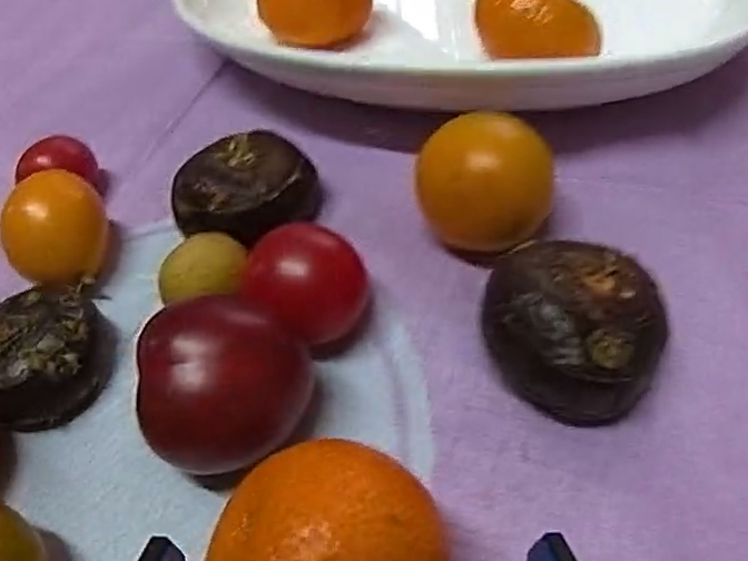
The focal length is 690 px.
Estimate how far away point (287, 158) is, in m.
0.187
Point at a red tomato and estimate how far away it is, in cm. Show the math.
Position in the image: (304, 273)
Edge pixels: (257, 241), (361, 316)
Apparent size = sqrt((361 - 257)**2 + (316 - 241)**2) = 128 px
Actual size ~ 3.1 cm
Depth = focal length * actual size / apparent size = 690 * 3.1 / 128 = 16.7 cm
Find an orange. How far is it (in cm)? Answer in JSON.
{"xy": [328, 550], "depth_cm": 9.8}
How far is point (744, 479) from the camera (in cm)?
13.3
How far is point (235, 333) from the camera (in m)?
0.136
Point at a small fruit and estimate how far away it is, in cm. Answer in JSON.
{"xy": [50, 223], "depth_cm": 17.9}
